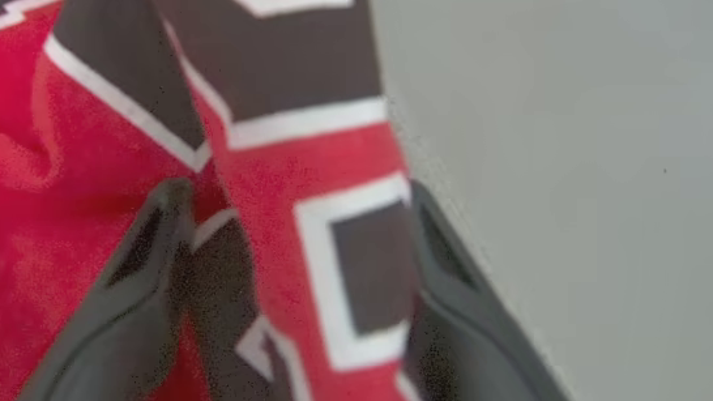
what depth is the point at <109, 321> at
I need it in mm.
Approximately 79 mm.

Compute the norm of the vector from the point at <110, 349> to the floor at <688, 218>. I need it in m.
Around 0.577 m, point to point.

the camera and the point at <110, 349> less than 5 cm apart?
no

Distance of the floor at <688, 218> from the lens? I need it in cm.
The camera is 56.6 cm from the floor at <688, 218>.

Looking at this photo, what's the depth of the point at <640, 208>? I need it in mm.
The point at <640, 208> sits about 554 mm away.

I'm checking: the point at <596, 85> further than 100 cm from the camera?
no

